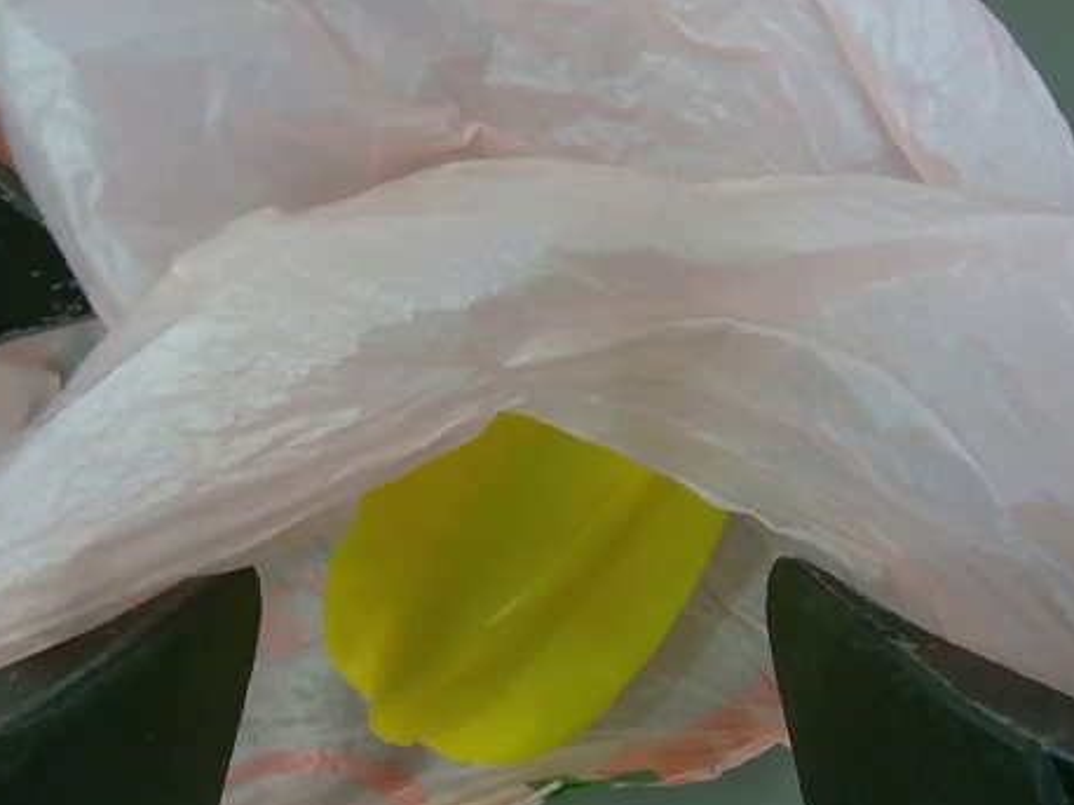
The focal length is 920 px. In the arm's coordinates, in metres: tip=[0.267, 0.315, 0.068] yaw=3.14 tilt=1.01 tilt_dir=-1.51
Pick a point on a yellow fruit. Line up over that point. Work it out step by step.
Yellow fruit: at (500, 611)
Spot straight below the gripper: (521, 578)
Error right in the picture ≈ -0.003 m
Error up in the picture ≈ -0.006 m
Picture right, in the arm's axes = (cos(yaw), sin(yaw)) = (cos(3.14), sin(3.14)) = (-1.000, 0.002)
Picture up, in the arm's axes = (-sin(yaw), cos(yaw)) = (-0.002, -1.000)
Move = error right × picture right + error up × picture up = -0.003 × (-1.000, 0.002) + (-0.006) × (-0.002, -1.000) = (0.003, 0.006) m
Target = tip + move = (0.267, 0.315) + (0.003, 0.006) = (0.270, 0.321) m
Length of the move = √(0.003² + 0.006²) = 0.007 m
Lined up already (within 0.02 m)? 0.007 < 0.02, so yes
